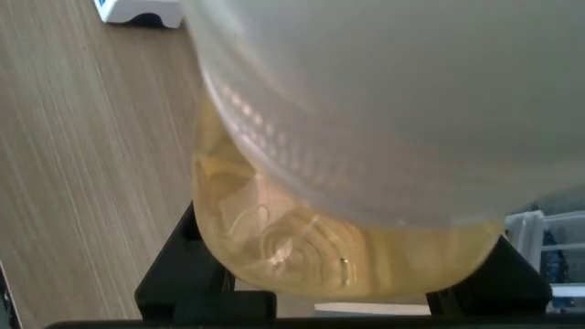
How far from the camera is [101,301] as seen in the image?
27.9 cm

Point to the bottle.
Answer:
(347,219)

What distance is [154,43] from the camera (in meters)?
0.41
